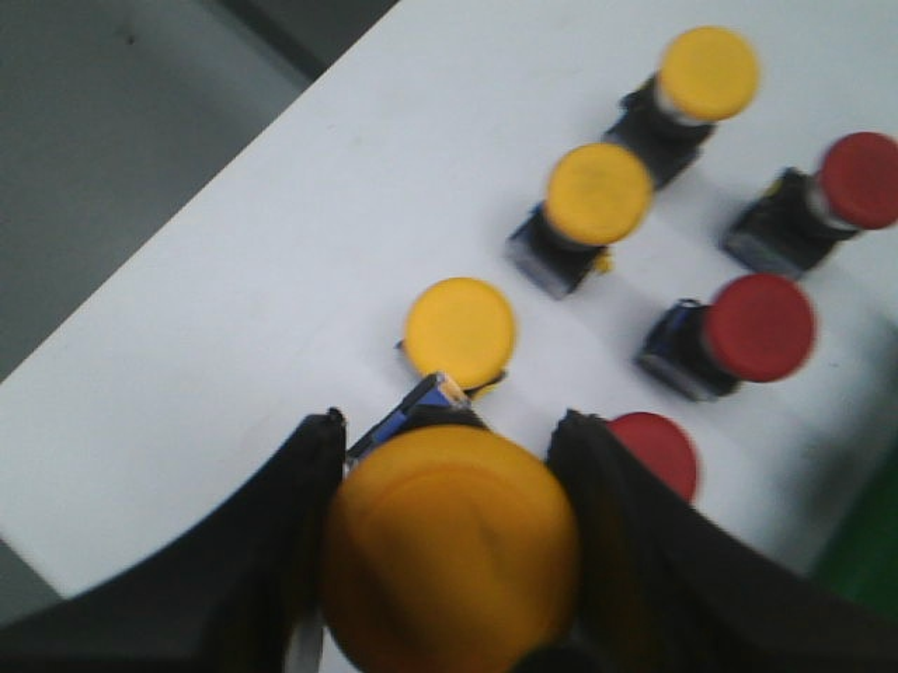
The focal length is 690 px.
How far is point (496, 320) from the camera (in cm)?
22.8
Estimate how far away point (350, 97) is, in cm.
32.7
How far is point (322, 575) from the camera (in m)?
0.103
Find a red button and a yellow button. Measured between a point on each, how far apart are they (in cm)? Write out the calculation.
Red button: at (859, 171), depth ~ 25.0 cm
Yellow button: at (709, 73), depth ~ 25.5 cm
Difference across the image ~ 6.4 cm
Depth difference = 25.5 - 25.0 = 0.5 cm
Distance = sqrt(difference across the image**2 + depth difference**2) = sqrt(6.4**2 + 0.5**2) = 6.4 cm
